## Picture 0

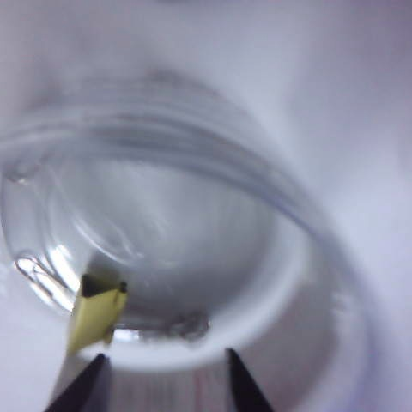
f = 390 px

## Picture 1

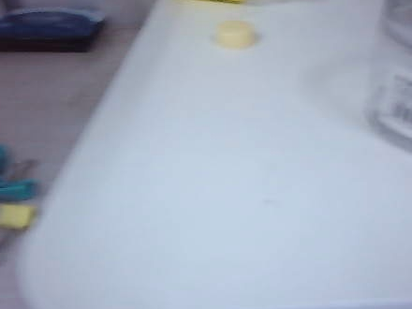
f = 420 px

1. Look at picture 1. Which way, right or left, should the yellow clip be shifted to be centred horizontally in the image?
Right
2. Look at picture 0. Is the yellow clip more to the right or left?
Left
